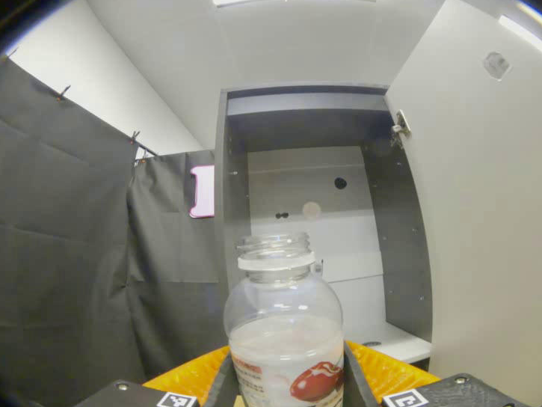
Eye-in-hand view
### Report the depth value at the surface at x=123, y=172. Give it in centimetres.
113.4

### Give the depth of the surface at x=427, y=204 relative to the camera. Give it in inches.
13.5

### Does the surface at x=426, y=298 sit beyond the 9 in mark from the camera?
Yes.

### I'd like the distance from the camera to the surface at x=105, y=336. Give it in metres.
0.641

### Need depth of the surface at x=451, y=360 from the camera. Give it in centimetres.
21.4

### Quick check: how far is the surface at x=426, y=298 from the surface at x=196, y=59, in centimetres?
248.0

